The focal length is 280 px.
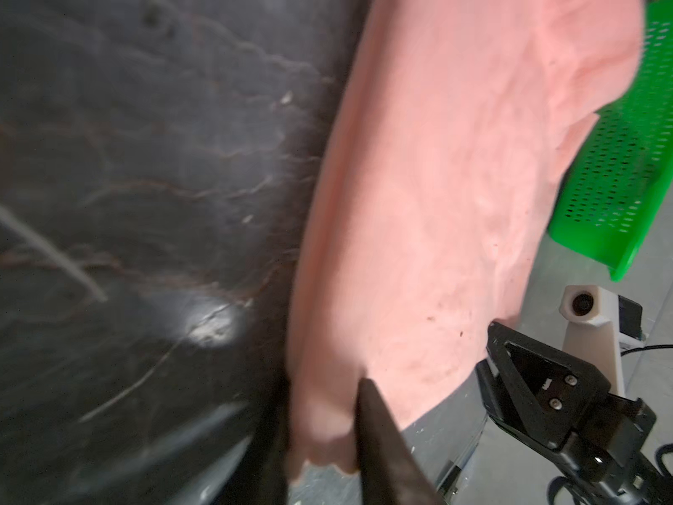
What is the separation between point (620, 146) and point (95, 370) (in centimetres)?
55.4

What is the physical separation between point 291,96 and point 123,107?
3.4 centimetres

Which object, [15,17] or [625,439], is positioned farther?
[625,439]

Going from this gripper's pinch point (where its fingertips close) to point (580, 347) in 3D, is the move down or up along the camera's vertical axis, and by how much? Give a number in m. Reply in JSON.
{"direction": "down", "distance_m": 0.022}

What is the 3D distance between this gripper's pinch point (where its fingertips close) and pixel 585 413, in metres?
0.20

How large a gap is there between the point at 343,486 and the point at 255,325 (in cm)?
12.5

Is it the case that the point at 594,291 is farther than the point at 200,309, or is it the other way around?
the point at 594,291

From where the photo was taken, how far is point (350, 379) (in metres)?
0.09

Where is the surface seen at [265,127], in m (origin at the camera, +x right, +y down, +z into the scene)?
(-0.016, -0.027, 0.063)

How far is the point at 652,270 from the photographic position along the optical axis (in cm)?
53.2

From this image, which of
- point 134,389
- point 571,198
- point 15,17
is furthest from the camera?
point 571,198

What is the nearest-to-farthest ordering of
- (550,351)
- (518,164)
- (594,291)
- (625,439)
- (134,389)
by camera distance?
(134,389) < (518,164) < (625,439) < (550,351) < (594,291)

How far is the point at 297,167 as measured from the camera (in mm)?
73

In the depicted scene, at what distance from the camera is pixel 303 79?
6.5cm

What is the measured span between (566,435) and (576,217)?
341 millimetres

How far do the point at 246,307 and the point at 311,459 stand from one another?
0.153 feet

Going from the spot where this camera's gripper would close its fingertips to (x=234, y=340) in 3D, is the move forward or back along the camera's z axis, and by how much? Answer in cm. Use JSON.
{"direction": "back", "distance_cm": 1.9}

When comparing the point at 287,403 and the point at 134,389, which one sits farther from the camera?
the point at 287,403

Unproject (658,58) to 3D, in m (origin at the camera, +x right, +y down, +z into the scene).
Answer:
(0.396, -0.223, 0.353)

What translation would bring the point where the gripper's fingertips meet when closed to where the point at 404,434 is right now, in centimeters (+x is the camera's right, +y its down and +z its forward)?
(5.5, 8.0, 12.4)

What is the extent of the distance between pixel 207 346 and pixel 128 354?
17 millimetres

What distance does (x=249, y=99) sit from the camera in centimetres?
5.9

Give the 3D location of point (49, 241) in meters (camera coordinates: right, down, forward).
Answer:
(-0.046, -0.002, 0.044)

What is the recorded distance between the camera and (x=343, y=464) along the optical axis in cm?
9.0

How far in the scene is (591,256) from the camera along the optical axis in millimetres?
413

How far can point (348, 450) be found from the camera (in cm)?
9.0

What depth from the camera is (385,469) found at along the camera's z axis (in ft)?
0.21
